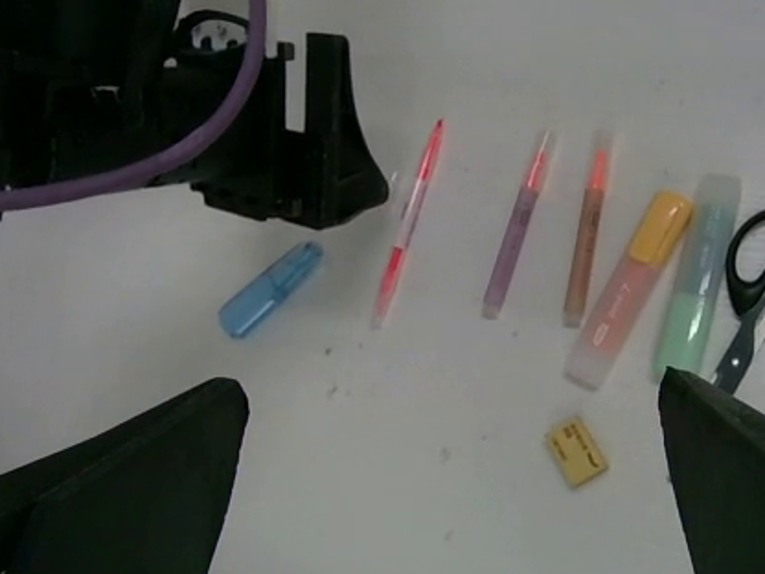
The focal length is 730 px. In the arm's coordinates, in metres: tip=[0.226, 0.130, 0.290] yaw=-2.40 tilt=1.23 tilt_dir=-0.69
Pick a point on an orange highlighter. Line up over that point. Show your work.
Orange highlighter: at (622, 300)
Going straight down, the gripper lands at: (649, 484)
Error right in the image ≈ -0.005 m
Error up in the image ≈ 0.100 m
Image right, in the arm's axes = (cos(yaw), sin(yaw)) = (cos(-2.40), sin(-2.40)) = (-0.737, -0.675)
Image up, in the arm's axes = (-sin(yaw), cos(yaw)) = (0.675, -0.737)
Move = error right × image right + error up × image up = -0.005 × (-0.737, -0.675) + 0.100 × (0.675, -0.737) = (0.071, -0.070) m
Goal = tip + move = (0.226, 0.130) + (0.071, -0.070) = (0.297, 0.060) m
Distance to move = √(0.071² + (-0.070)²) = 0.100 m
Lined up before the move (within 0.02 m)? 0.100 ≥ 0.02, so no
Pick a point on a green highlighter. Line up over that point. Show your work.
Green highlighter: at (719, 190)
Going straight down, the gripper lands at: (649, 484)
Error right in the image ≈ 0.053 m
Error up in the image ≈ 0.157 m
Image right, in the arm's axes = (cos(yaw), sin(yaw)) = (cos(-2.40), sin(-2.40)) = (-0.737, -0.675)
Image up, in the arm's axes = (-sin(yaw), cos(yaw)) = (0.675, -0.737)
Move = error right × image right + error up × image up = 0.053 × (-0.737, -0.675) + 0.157 × (0.675, -0.737) = (0.067, -0.151) m
Goal = tip + move = (0.226, 0.130) + (0.067, -0.151) = (0.293, -0.021) m
Distance to move = √(0.067² + (-0.151)²) = 0.165 m
Lined up before the move (within 0.02 m)? 0.165 ≥ 0.02, so no
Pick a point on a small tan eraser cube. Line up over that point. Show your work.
Small tan eraser cube: at (572, 446)
Going straight down, the gripper lands at: (649, 484)
Error right in the image ≈ -0.038 m
Error up in the image ≈ 0.021 m
Image right, in the arm's axes = (cos(yaw), sin(yaw)) = (cos(-2.40), sin(-2.40)) = (-0.737, -0.675)
Image up, in the arm's axes = (-sin(yaw), cos(yaw)) = (0.675, -0.737)
Move = error right × image right + error up × image up = -0.038 × (-0.737, -0.675) + 0.021 × (0.675, -0.737) = (0.042, 0.010) m
Goal = tip + move = (0.226, 0.130) + (0.042, 0.010) = (0.268, 0.140) m
Distance to move = √(0.042² + 0.010²) = 0.043 m
Lined up before the move (within 0.02 m)? 0.043 ≥ 0.02, so no
